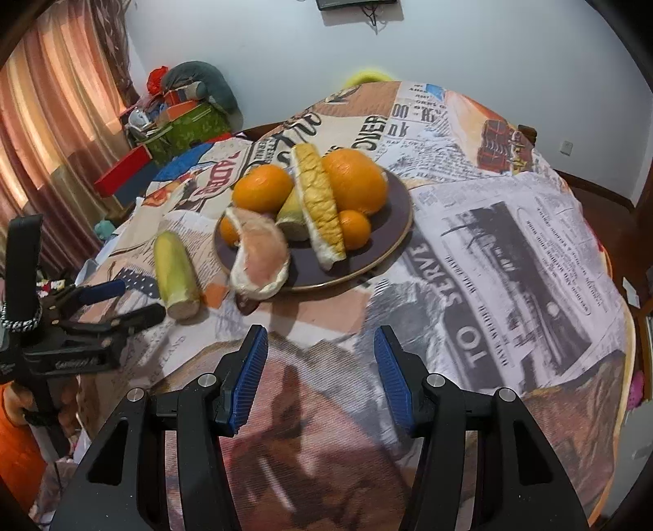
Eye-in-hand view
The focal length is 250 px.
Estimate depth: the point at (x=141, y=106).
121.8 centimetres
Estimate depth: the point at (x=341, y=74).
108.6 centimetres
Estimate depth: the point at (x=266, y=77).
119.7 centimetres
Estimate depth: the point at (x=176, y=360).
16.5 centimetres
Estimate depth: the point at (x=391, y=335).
10.7 centimetres
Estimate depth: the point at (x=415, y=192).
23.6 centimetres
